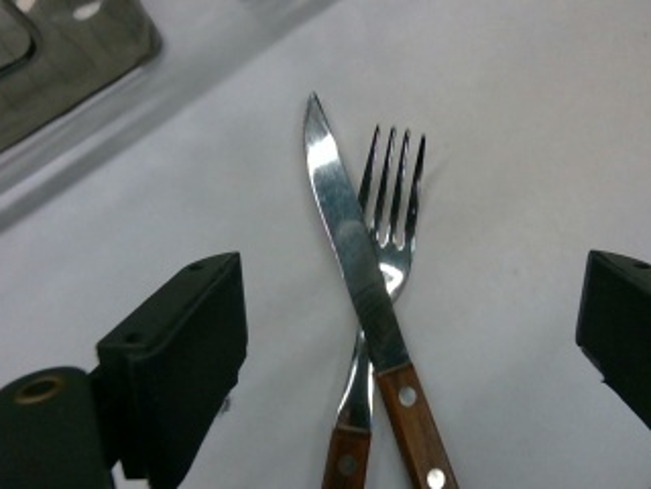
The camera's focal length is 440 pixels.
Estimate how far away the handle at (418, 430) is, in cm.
15.1
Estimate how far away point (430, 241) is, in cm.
16.9
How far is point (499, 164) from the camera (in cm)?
17.6
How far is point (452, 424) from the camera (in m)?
0.16
